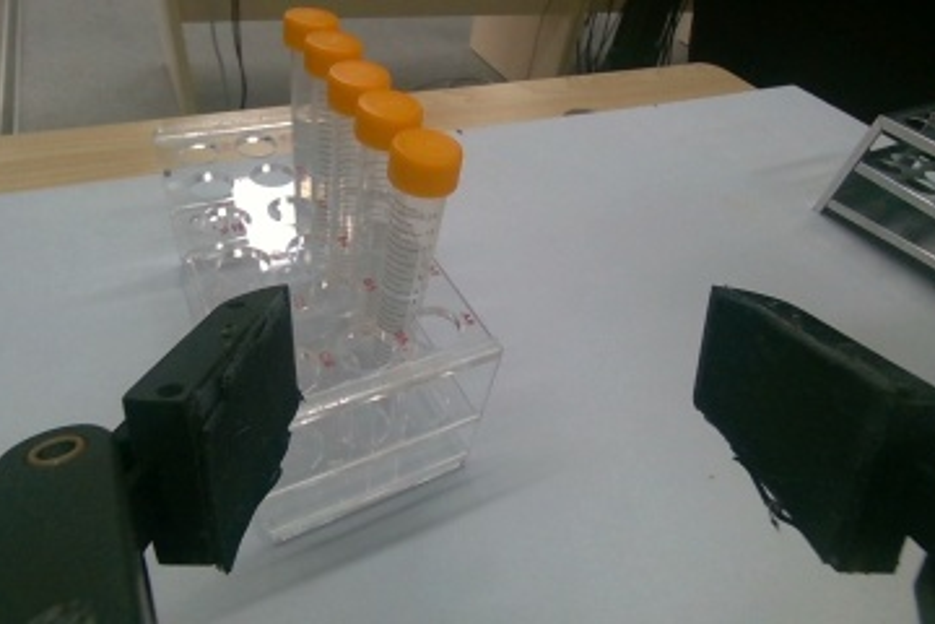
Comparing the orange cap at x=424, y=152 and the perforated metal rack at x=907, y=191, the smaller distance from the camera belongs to the orange cap.
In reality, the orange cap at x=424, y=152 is 20 millimetres wide.
